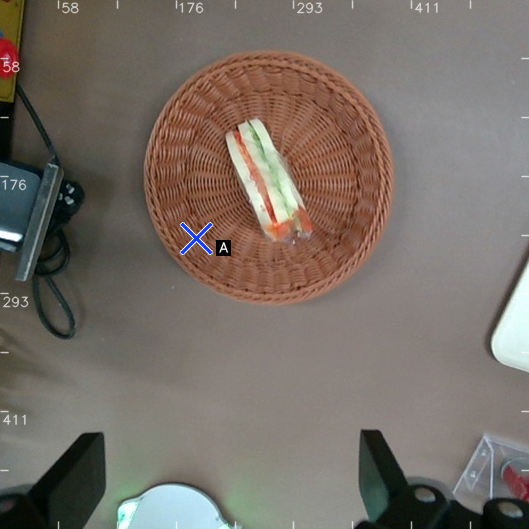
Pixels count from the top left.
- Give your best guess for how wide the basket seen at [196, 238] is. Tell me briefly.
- Close to 29.0 cm.
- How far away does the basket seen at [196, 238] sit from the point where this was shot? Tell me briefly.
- 56.7 cm or so.
